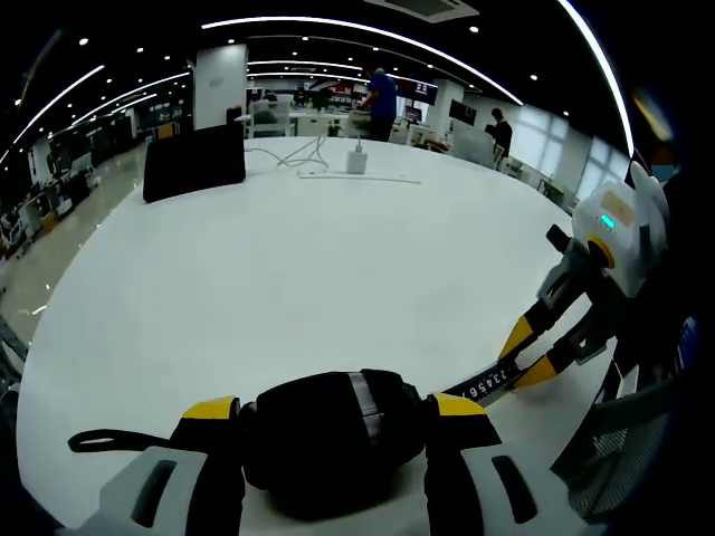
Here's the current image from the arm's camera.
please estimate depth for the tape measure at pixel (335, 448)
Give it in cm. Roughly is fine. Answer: 6 cm
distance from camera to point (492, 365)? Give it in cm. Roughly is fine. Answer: 18 cm
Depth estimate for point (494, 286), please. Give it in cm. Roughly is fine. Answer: 26 cm
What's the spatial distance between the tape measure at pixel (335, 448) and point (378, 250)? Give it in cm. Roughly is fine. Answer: 24 cm
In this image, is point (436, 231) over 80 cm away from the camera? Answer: no
